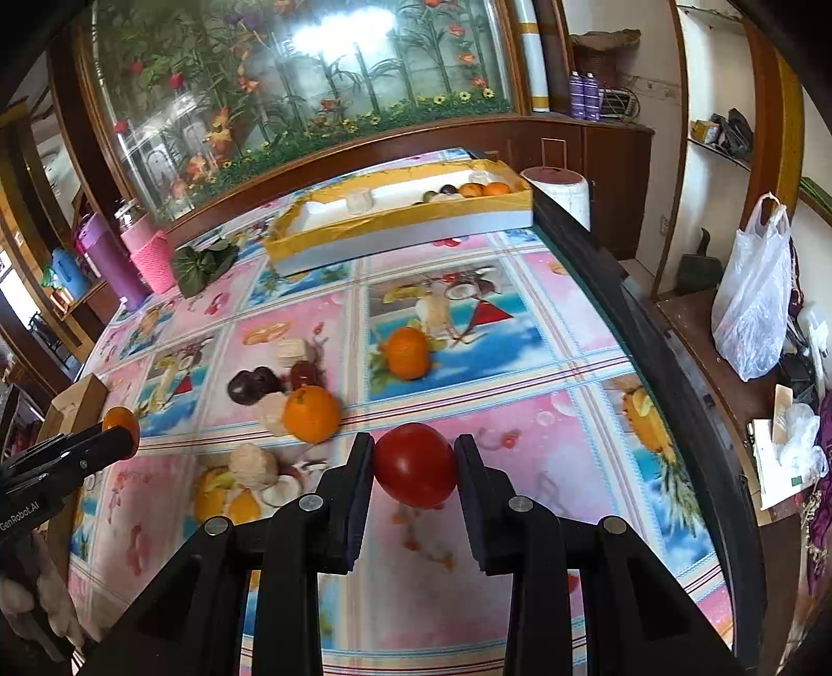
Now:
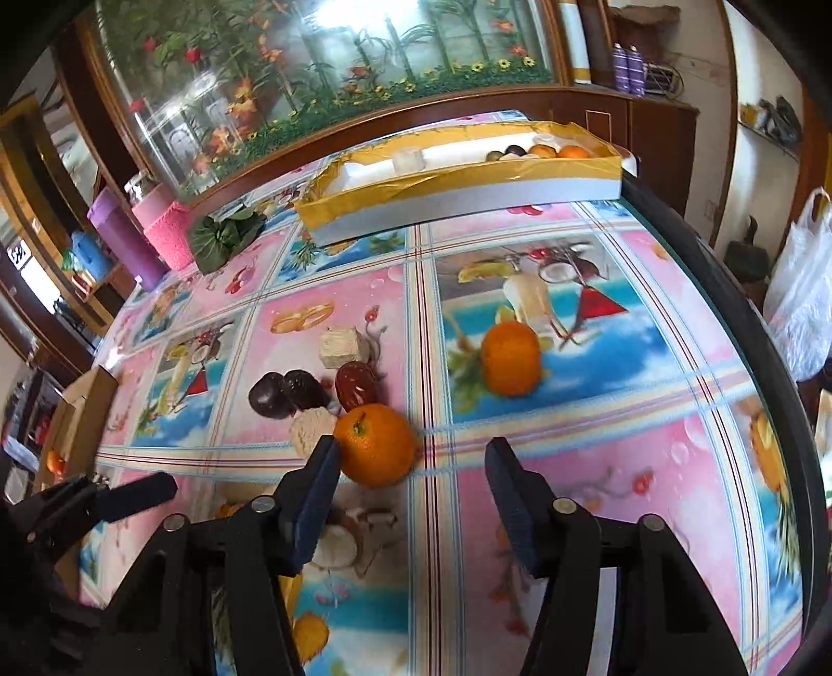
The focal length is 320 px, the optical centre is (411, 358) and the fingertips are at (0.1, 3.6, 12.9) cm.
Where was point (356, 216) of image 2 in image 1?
[311, 252]
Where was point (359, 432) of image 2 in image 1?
[299, 402]
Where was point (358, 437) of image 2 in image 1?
[298, 405]
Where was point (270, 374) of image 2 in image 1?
[242, 372]
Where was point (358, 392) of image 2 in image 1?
[302, 379]
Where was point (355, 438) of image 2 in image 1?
[296, 406]
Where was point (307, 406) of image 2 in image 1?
[268, 392]
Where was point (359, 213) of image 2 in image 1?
[313, 250]
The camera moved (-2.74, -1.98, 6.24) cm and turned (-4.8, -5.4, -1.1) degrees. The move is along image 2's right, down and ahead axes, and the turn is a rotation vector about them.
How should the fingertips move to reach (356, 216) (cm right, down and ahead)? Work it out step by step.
Same point in image 1: (311, 252)
Lens distortion: too large to triangulate
Depth ≈ 24.5 cm
Right of the camera ≈ -4.5 cm
Down from the camera ≈ -11.9 cm
From the fingertips = (right, down, depth) − fingertips = (-4.5, -11.9, 24.5) − (0.1, 3.6, 12.9) = (-4.6, -15.5, 11.6) cm
Between the fingers? no
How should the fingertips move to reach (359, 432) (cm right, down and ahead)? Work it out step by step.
Same point in image 1: (299, 402)
Lens distortion: small
With the camera's turn undone = (299, 402) rotated by (4.8, 5.4, 1.1) degrees = (332, 372)
Disparity in y = 372 − 432 = -60 px
Pixels from centre = 372 − 358 = 14 px
Depth = (focal length × move down − pixels from centre × move ahead) ÷ disparity = (320 × (-1.98) − 14 × 6.24) ÷ (-60) = (-633.6 − 87.36) ÷ (-60) = -720.96 ÷ (-60) = 12.0 cm
Right of the camera = (x − centre x) × depth ÷ focal length = (359 − 411) × 12.0 ÷ 320 = -1.9 cm
Down from the camera = (y − centre y) × depth ÷ focal length = (432 − 358) × 12.0 ÷ 320 = 2.8 cm
From the fingertips = (right, down, depth) − fingertips = (-1.9, 2.8, 12.0) − (0.1, 3.6, 12.9) = (-2.0, -0.8, -0.9) cm
Between the fingers? maybe
